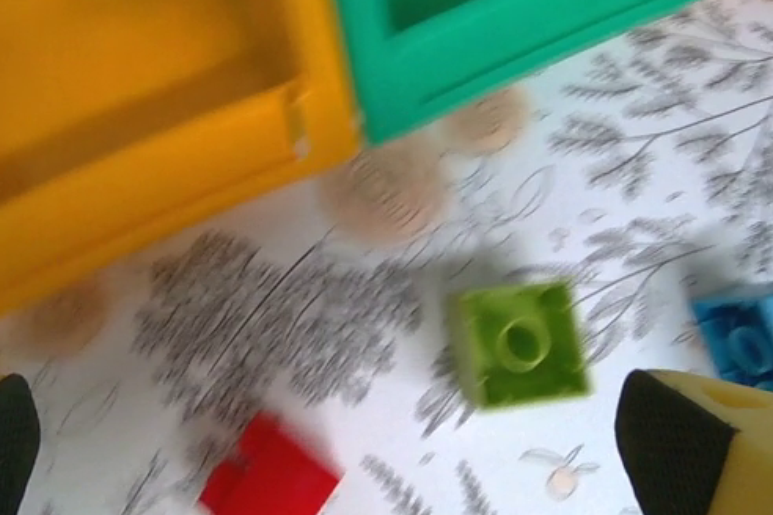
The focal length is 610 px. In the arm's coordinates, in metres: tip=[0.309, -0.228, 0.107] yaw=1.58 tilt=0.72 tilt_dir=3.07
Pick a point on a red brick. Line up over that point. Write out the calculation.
Red brick: pixel (269, 492)
Spot straight below the gripper: (304, 373)
Gap right in the picture ≈ -0.010 m
Gap up in the picture ≈ -0.027 m
Picture right, in the arm's axes = (cos(yaw), sin(yaw)) = (cos(1.58), sin(1.58)) = (-0.009, 1.000)
Picture up, in the arm's axes = (-sin(yaw), cos(yaw)) = (-1.000, -0.009)
Move = gap right * picture right + gap up * picture up = -0.010 * (-0.009, 1.000) + (-0.027) * (-1.000, -0.009) = (0.027, -0.010) m
Target = tip + move = (0.309, -0.228) + (0.027, -0.010) = (0.336, -0.238) m
Distance to move = sqrt(0.027^2 + (-0.010)^2) = 0.029 m
Lined up before the move (within 0.02 m)? 0.029 >= 0.02, so no
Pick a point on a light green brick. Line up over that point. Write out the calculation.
Light green brick: pixel (523, 343)
Spot straight below the gripper: (304, 373)
Gap right in the picture ≈ 0.060 m
Gap up in the picture ≈ 0.007 m
Picture right, in the arm's axes = (cos(yaw), sin(yaw)) = (cos(1.58), sin(1.58)) = (-0.009, 1.000)
Picture up, in the arm's axes = (-sin(yaw), cos(yaw)) = (-1.000, -0.009)
Move = gap right * picture right + gap up * picture up = 0.060 * (-0.009, 1.000) + 0.007 * (-1.000, -0.009) = (-0.008, 0.060) m
Target = tip + move = (0.309, -0.228) + (-0.008, 0.060) = (0.301, -0.168) m
Distance to move = sqrt((-0.008)^2 + 0.060^2) = 0.061 m
Lined up before the move (within 0.02 m)? 0.061 >= 0.02, so no
